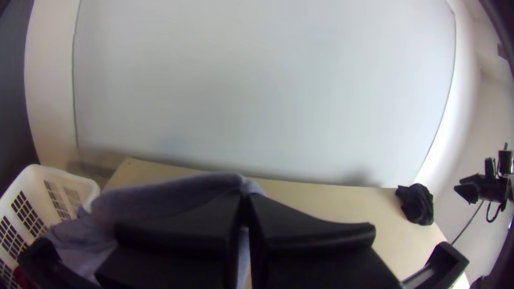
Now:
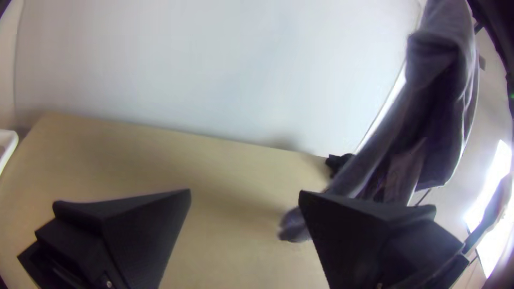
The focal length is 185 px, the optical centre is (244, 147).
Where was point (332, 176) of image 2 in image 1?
[403, 208]
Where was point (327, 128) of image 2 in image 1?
[393, 159]
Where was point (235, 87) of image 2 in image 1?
[318, 132]
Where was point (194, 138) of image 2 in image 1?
[287, 185]
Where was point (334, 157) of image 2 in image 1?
[403, 187]
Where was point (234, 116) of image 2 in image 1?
[316, 158]
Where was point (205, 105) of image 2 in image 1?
[291, 151]
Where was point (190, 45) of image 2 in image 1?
[276, 95]
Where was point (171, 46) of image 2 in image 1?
[258, 96]
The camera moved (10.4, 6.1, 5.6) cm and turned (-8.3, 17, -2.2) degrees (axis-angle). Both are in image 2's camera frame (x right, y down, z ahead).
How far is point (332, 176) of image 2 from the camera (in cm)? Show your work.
Same point in image 1: (403, 208)
Lens distortion: too large to triangulate
Depth by eye ≈ 64.6 cm
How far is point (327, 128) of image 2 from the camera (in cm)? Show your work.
Same point in image 1: (393, 159)
Lens distortion: too large to triangulate
Depth by eye ≈ 85.2 cm
